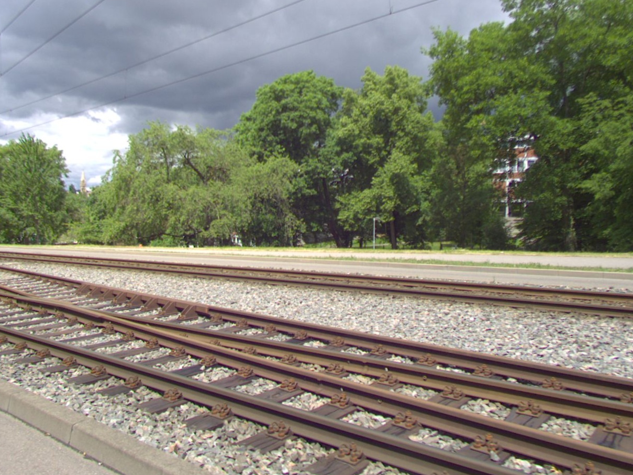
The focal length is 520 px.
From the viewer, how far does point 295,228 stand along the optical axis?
157ft

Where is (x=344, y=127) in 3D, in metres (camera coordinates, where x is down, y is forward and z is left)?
(-9.29, 45.58, -2.41)

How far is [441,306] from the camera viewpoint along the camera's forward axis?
8.96 meters

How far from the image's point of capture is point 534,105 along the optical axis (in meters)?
32.5

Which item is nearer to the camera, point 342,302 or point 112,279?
point 342,302

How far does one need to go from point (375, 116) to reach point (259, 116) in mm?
10435

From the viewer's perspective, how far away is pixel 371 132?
46642 millimetres

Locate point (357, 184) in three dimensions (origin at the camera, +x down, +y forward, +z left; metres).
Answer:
(-5.05, 51.68, -3.97)

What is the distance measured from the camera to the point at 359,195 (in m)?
47.1

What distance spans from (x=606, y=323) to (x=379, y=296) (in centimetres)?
394

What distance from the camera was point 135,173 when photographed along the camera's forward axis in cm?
3709

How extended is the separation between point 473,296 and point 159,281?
7.70 metres

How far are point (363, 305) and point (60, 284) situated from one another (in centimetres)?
805

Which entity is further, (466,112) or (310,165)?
(310,165)

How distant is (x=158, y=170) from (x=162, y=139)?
6.63 metres

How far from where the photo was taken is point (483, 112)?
3781 cm

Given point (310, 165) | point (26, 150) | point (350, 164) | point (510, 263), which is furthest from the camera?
point (26, 150)

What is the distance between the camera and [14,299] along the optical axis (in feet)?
32.3

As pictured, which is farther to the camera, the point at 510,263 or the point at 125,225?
the point at 125,225

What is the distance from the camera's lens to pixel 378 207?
45.0m

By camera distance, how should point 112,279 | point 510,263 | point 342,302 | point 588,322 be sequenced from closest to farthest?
point 588,322 → point 342,302 → point 112,279 → point 510,263

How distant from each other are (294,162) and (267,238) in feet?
26.6

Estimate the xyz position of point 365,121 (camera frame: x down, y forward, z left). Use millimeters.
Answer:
(-9814, 45859, -4160)
